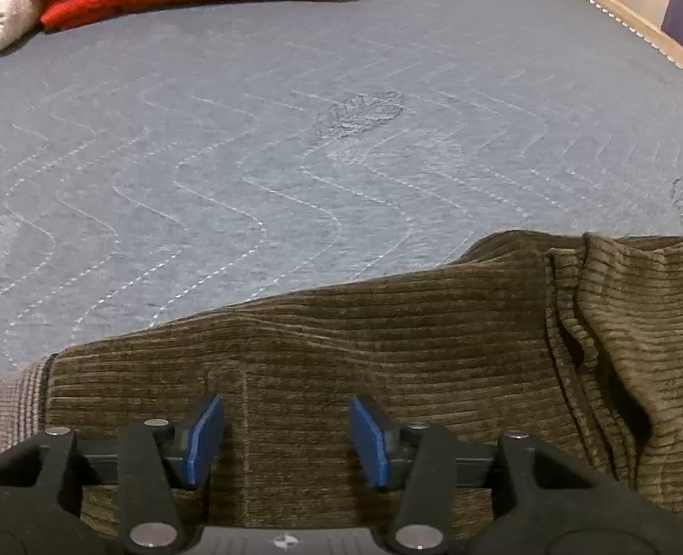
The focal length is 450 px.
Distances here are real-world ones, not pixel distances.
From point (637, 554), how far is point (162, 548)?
0.072 metres

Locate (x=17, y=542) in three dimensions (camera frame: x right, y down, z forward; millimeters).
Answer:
(-47, 39, 46)

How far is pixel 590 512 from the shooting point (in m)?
0.062

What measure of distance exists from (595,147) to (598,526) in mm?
465

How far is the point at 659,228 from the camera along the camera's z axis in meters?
0.344

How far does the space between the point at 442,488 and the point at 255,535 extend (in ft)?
0.120

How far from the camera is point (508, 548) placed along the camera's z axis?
0.056 m

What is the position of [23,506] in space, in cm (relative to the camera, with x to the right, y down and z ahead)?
(-5.2, 3.8, 5.4)

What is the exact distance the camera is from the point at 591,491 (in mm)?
68

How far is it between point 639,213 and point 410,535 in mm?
408

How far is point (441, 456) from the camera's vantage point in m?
0.091

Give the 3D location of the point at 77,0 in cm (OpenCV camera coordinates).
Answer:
(-44.2, -49.2, 58.0)

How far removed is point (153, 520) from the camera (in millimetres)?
60

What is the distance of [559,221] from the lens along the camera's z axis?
0.332 meters

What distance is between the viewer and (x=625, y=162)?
1.337 ft

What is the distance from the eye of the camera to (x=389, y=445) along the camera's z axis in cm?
10.4
